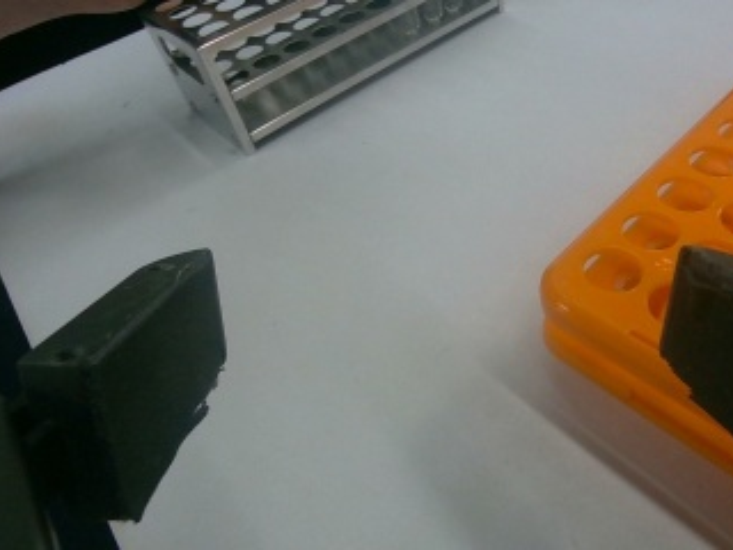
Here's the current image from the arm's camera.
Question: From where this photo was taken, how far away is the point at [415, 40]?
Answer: 0.365 m

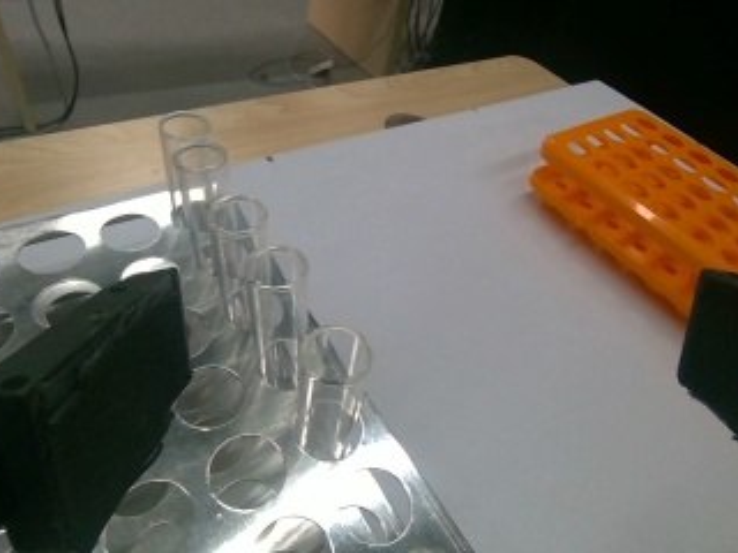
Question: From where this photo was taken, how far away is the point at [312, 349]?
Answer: 0.153 m

